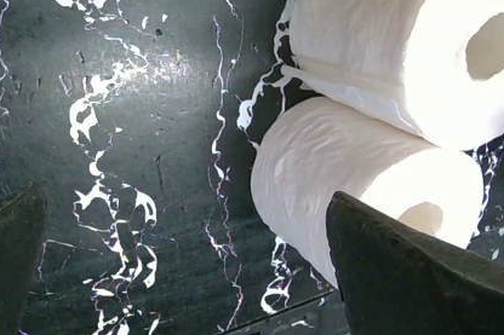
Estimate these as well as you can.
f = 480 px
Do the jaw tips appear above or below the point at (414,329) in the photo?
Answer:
above
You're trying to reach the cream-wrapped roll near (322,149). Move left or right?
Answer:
right
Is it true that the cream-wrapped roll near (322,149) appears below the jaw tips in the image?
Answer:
no
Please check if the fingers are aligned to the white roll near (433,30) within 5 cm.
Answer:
no
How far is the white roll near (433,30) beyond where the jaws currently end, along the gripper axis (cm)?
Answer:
about 9.5 cm
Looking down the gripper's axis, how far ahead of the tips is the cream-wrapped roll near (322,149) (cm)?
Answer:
about 9.5 cm
